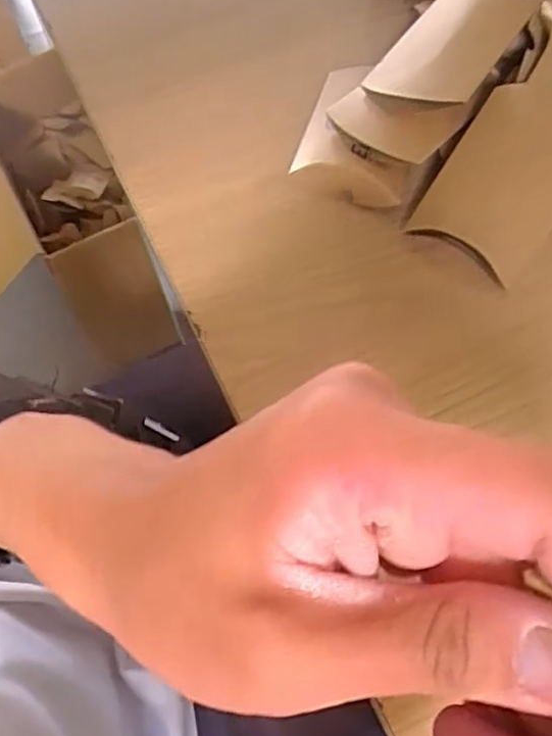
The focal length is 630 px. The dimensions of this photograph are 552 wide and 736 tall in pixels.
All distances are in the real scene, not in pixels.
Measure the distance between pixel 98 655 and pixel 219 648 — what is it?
32.6cm

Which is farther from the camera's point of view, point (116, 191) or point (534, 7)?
point (116, 191)

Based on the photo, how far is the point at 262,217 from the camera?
31.8cm

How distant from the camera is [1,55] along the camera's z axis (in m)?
1.045

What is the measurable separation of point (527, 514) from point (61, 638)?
35.2 cm

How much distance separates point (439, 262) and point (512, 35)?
4.83 inches

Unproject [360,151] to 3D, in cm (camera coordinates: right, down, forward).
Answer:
(4.2, -10.7, 31.2)

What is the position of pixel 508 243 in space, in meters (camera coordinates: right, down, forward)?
(0.106, -0.057, 0.288)

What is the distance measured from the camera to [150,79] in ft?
1.205

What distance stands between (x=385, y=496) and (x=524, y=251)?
212mm

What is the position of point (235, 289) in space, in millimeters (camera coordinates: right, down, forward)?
(-19, -37, 298)

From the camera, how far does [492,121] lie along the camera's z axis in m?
0.296

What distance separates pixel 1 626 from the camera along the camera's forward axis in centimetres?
35.3

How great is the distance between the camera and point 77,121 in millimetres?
1015

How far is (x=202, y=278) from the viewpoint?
0.305 meters

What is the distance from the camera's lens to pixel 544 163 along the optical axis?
0.290 m

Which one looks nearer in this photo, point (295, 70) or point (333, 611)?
point (333, 611)

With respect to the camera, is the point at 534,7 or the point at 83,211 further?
the point at 83,211

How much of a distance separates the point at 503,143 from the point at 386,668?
250mm

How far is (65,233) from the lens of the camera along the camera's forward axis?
88.3cm

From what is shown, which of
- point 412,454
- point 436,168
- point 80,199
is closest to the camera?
point 412,454

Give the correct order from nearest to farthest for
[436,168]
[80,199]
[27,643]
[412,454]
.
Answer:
[412,454], [436,168], [27,643], [80,199]
